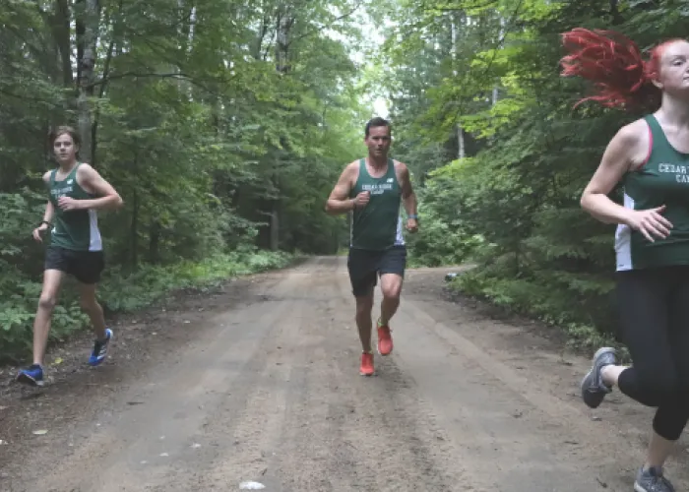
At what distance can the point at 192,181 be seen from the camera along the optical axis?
42.6 feet

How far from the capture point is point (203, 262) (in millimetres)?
18797

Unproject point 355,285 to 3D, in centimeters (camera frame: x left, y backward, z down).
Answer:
(-10, -525, 36)

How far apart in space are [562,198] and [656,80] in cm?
526

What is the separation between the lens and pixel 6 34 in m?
8.39

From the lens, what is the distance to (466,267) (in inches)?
798

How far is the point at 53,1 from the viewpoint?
9.66 metres

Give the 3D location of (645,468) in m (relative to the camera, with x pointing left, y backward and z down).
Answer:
(-1.46, -2.84, 1.08)

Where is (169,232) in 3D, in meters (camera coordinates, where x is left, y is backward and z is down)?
(4.68, -15.69, -0.36)

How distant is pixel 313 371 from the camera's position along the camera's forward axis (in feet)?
18.1

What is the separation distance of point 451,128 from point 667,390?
1052cm

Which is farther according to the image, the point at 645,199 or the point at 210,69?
the point at 210,69

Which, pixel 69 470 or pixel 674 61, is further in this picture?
pixel 69 470

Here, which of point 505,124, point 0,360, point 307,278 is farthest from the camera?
point 307,278

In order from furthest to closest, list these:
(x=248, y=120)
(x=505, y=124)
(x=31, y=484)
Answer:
1. (x=248, y=120)
2. (x=505, y=124)
3. (x=31, y=484)

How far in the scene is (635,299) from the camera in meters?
2.64

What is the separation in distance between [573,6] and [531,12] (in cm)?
287

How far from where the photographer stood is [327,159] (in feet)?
101

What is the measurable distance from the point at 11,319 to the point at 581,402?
5.25m

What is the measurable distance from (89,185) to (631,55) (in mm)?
4336

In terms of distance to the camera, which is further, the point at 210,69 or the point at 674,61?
the point at 210,69

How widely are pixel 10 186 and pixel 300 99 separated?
12.5 m

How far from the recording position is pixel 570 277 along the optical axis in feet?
22.2
